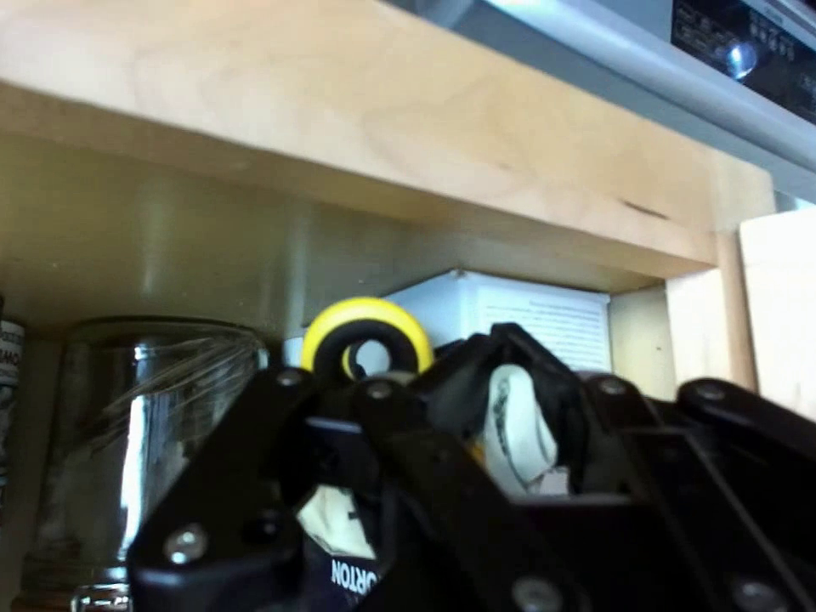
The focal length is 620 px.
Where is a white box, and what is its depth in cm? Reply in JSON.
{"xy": [464, 300], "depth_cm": 20.8}
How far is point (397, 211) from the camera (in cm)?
14.4
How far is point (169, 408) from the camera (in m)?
0.278
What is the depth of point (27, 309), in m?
0.255
